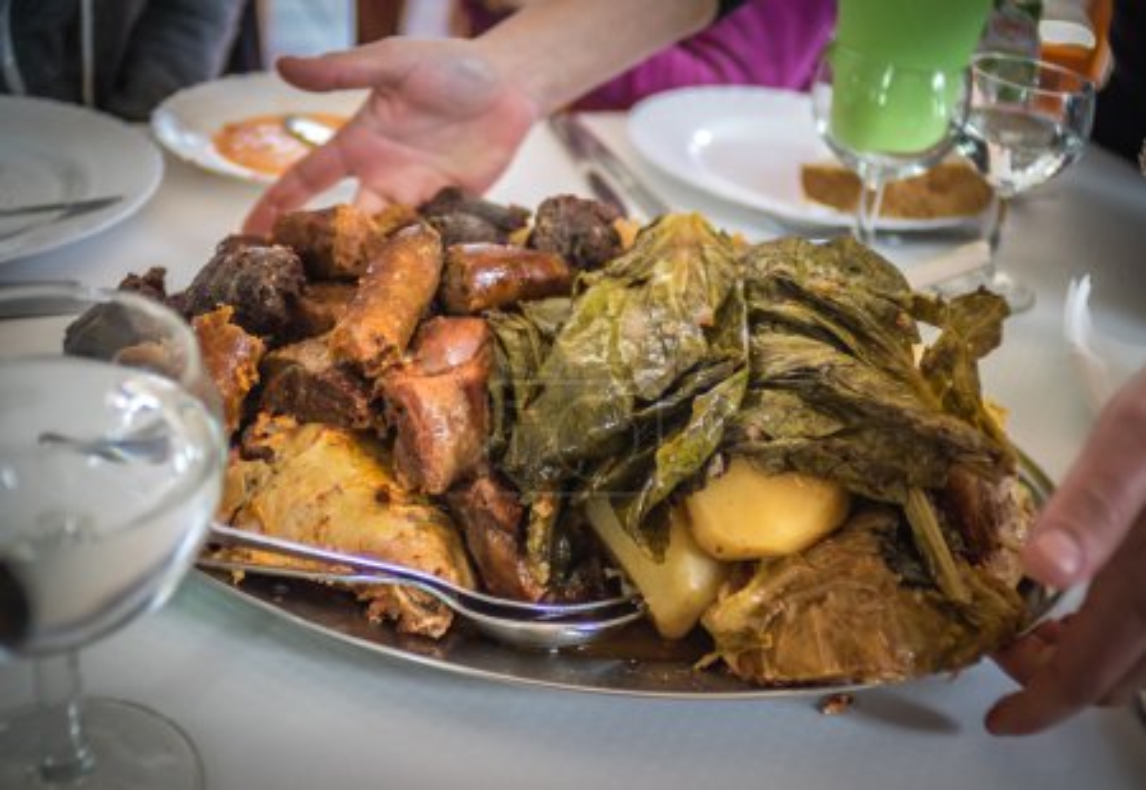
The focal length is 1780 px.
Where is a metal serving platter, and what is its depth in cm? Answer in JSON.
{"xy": [543, 666], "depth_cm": 71.8}
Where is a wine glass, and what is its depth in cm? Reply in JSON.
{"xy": [1022, 138], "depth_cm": 109.1}
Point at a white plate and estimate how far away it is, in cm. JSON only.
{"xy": [744, 151], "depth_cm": 130.2}
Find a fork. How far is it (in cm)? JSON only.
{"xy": [454, 595], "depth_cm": 73.2}
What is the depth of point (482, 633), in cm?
73.3
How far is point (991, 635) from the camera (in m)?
0.71
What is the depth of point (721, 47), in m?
1.69
